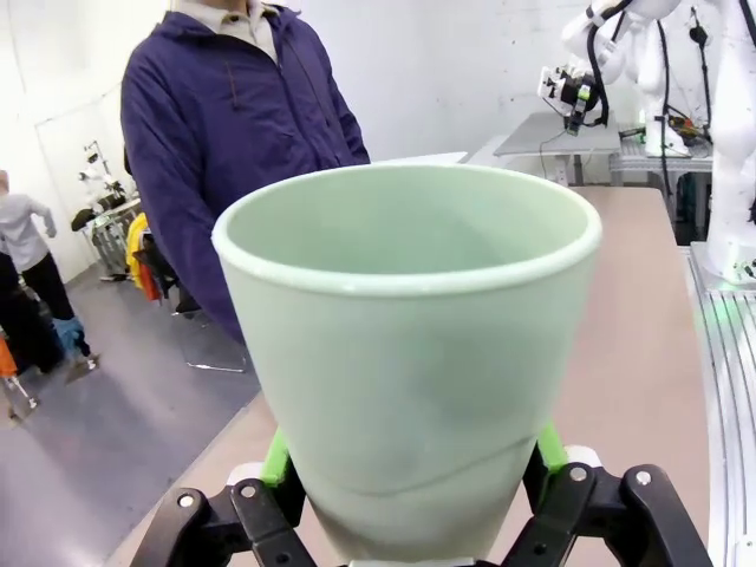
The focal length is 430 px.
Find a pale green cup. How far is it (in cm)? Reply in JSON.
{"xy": [408, 295], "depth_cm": 6.3}
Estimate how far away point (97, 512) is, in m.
1.440
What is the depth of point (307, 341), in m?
0.071
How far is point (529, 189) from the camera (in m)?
0.111
